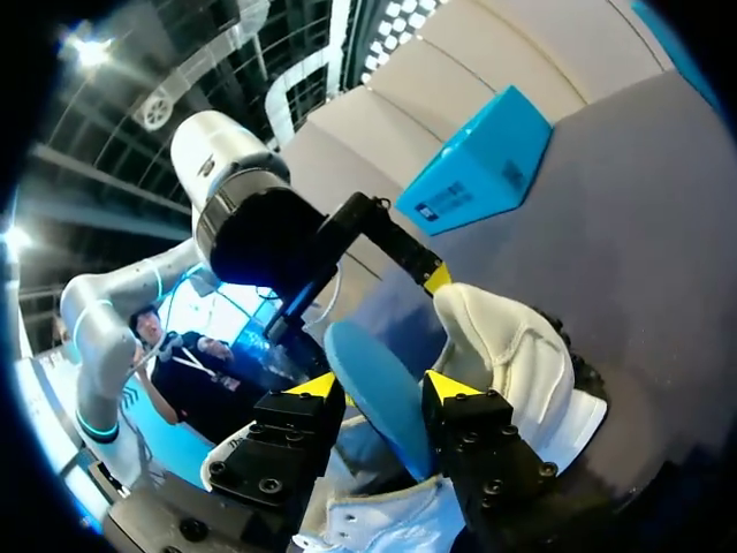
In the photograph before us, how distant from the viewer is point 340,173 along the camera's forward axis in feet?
5.66

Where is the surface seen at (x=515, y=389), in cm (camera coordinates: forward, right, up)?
(8.3, 5.4, -4.4)

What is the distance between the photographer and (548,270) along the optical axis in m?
0.21

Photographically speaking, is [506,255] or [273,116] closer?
[506,255]

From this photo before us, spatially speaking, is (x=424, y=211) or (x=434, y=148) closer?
(x=424, y=211)

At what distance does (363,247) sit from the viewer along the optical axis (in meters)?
1.90

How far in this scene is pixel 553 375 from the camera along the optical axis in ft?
0.29

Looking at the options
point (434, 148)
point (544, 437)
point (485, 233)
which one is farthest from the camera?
point (434, 148)

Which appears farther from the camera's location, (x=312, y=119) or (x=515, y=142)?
(x=312, y=119)

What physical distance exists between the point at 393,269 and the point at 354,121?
5.239 feet

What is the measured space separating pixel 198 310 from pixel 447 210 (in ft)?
5.83

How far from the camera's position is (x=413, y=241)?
157 millimetres

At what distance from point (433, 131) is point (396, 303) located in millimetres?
2094

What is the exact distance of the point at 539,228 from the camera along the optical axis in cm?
26.3

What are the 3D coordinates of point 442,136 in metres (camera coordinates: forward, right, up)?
(1.963, 0.553, 1.403)

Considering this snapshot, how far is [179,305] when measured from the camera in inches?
51.14

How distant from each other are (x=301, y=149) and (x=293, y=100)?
441.9 cm

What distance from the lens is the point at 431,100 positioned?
177.1 centimetres

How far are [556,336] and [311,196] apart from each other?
1941mm

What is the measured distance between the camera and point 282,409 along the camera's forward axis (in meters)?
0.07

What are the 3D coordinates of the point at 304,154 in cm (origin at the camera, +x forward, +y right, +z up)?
(166.6, -63.9, 102.6)

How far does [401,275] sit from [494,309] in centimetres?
57.1

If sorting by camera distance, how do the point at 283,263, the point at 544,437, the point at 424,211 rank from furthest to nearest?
1. the point at 424,211
2. the point at 283,263
3. the point at 544,437
